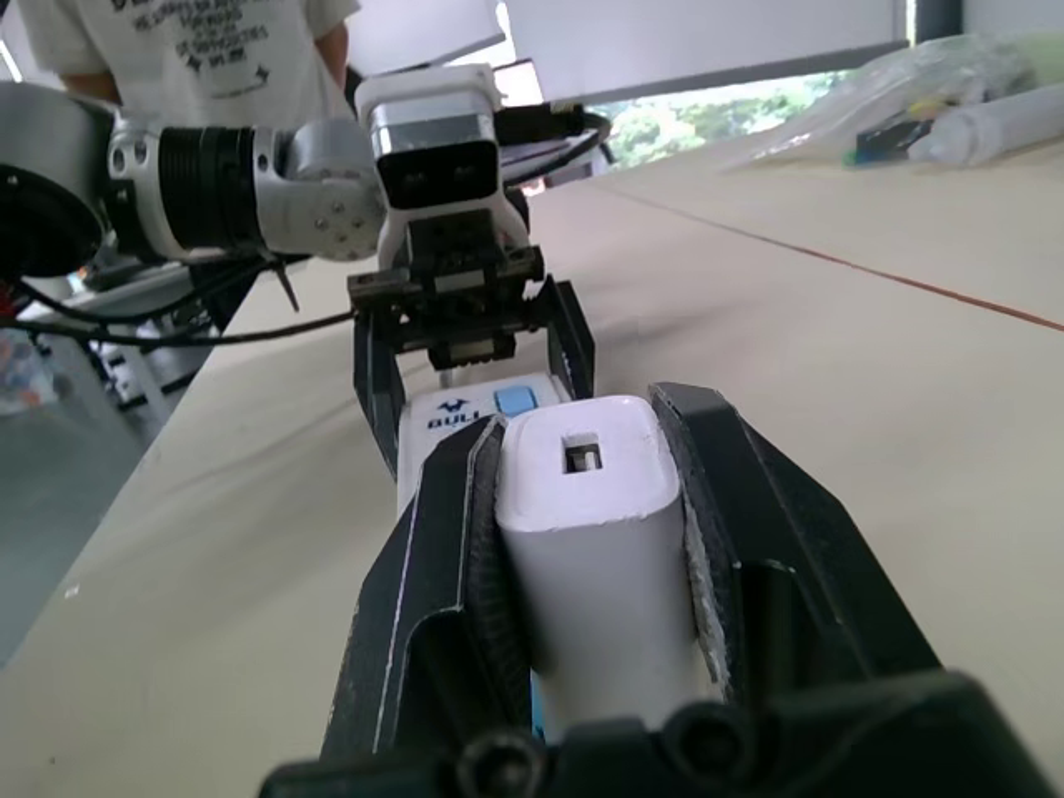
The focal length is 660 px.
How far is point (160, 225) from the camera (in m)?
0.288
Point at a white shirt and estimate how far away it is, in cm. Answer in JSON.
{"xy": [183, 42], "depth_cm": 103.5}
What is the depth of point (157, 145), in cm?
27.9
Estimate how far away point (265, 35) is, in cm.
106.5
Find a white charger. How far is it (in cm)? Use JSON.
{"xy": [594, 549], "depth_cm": 7.2}
